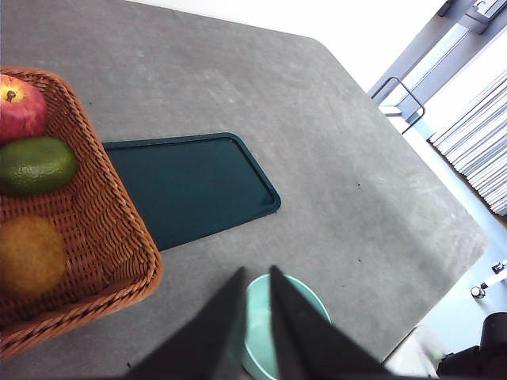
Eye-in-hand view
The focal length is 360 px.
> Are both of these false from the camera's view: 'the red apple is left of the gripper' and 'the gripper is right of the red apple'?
no
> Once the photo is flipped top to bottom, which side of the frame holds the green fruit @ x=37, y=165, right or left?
left
